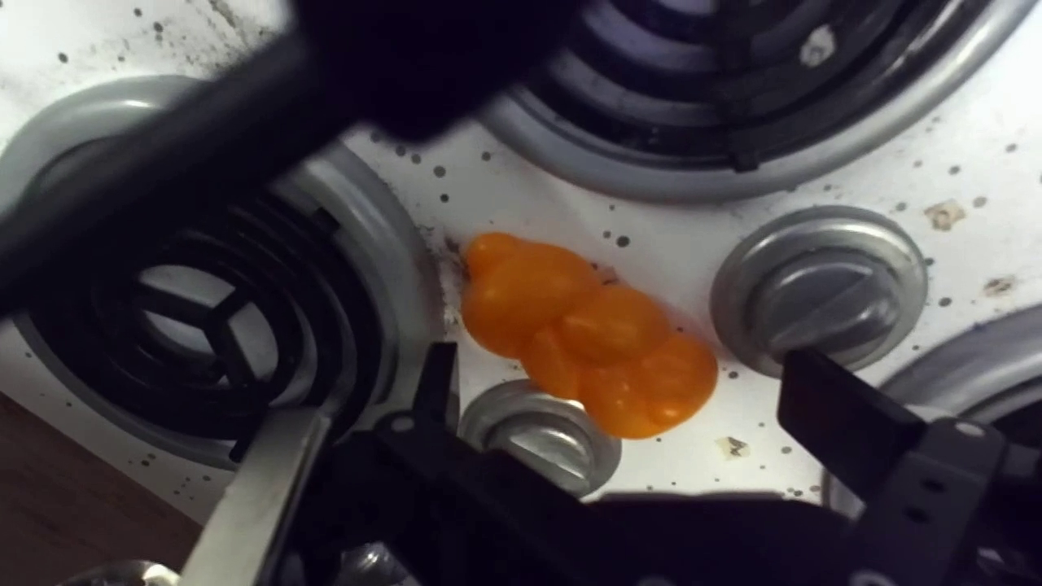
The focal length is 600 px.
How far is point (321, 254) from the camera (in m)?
0.157
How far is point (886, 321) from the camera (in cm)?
15.5
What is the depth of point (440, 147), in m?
0.154
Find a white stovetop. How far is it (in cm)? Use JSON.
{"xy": [964, 159], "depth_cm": 14.2}
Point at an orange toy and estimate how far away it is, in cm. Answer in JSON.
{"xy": [595, 344], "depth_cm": 15.3}
